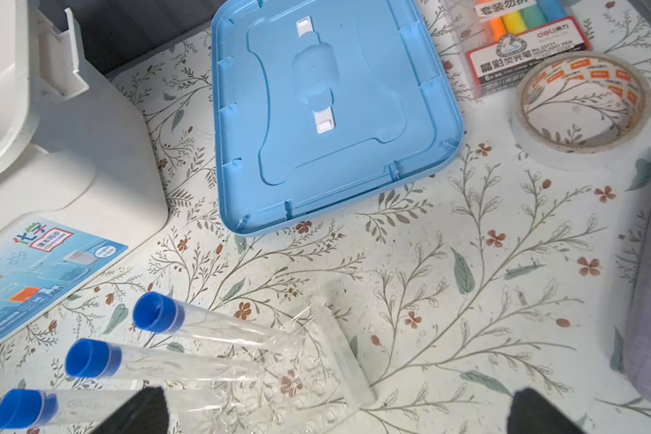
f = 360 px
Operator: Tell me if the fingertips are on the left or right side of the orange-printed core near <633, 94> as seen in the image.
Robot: Left
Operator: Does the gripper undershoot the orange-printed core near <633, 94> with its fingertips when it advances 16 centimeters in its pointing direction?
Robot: Yes
